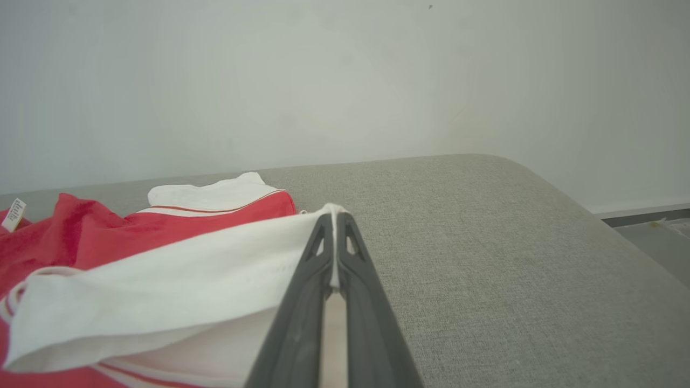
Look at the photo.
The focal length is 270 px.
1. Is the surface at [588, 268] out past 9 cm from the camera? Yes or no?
yes
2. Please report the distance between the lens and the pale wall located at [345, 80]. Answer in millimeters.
482
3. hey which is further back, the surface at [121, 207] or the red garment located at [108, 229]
surface at [121, 207]
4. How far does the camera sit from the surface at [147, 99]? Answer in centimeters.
47.1
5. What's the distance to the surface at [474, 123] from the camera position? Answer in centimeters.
54.0
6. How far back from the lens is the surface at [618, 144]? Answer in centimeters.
59.1
